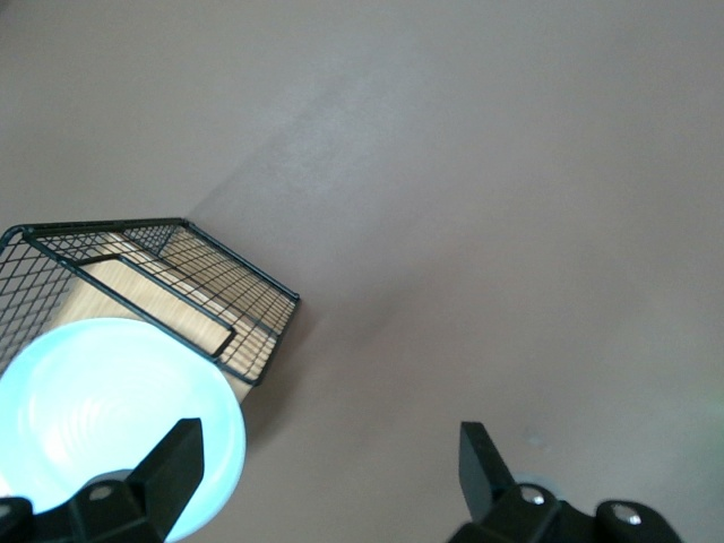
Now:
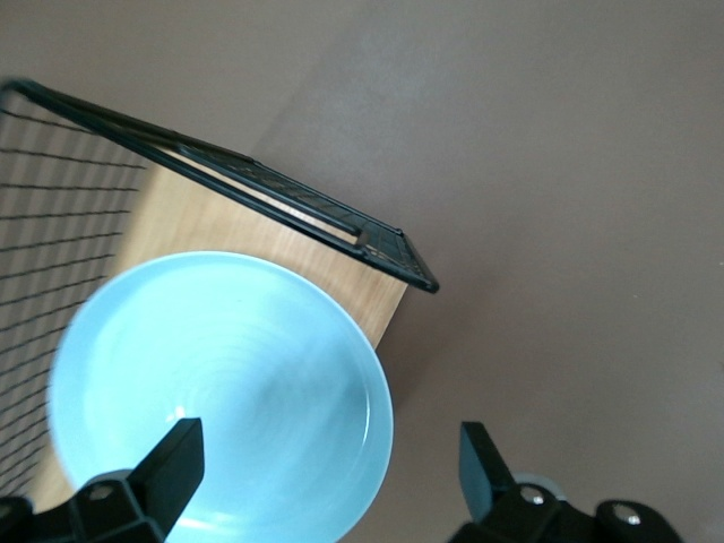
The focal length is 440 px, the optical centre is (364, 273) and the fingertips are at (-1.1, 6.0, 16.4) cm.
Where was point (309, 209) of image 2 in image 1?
[206, 299]
